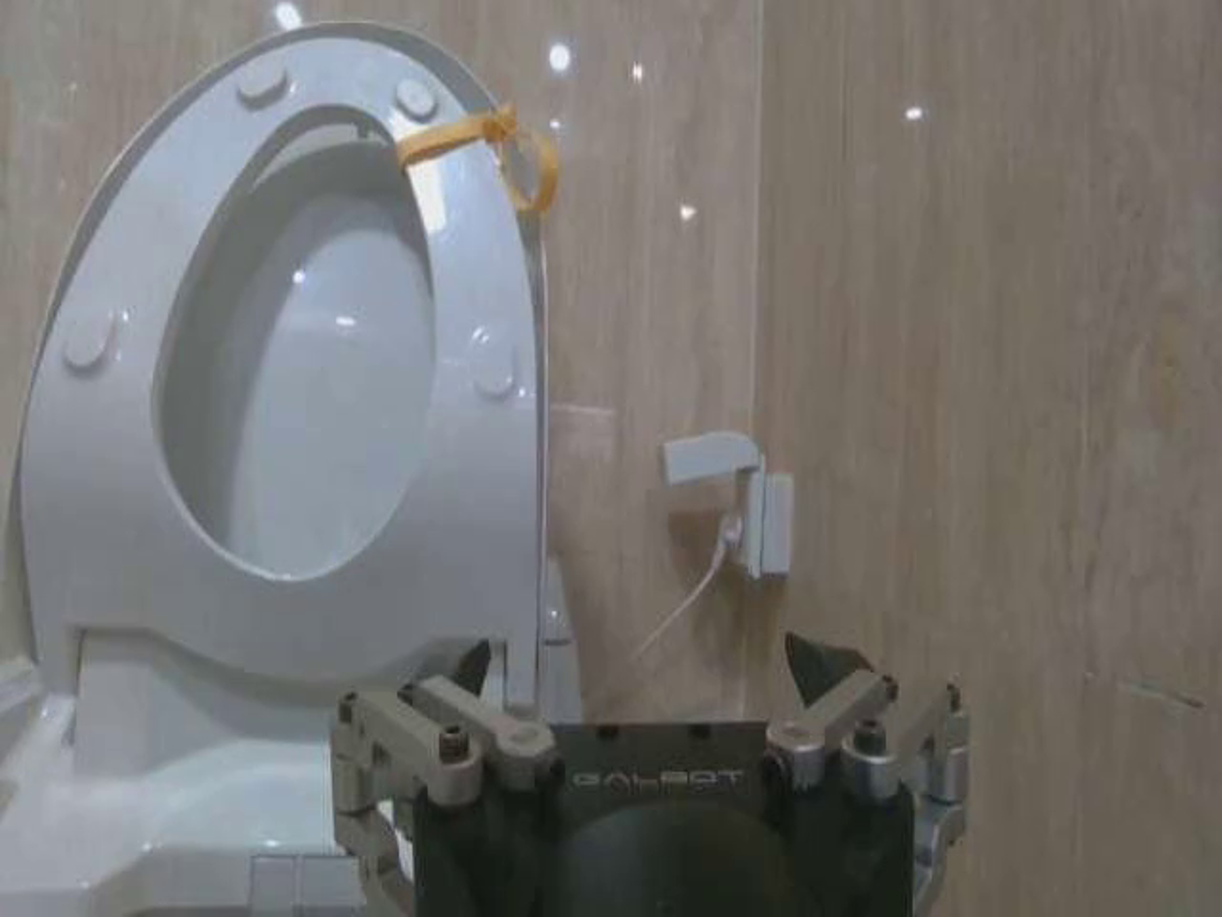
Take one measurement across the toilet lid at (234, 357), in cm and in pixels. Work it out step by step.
True size ≈ 35.7 cm
Opposite edges: (42, 352), (536, 366)
Apparent size = √((536 − 42)² + (366 − 352)²) = 494 px
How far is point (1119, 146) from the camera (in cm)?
27.1
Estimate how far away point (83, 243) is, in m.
0.483
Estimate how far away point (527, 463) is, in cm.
45.6
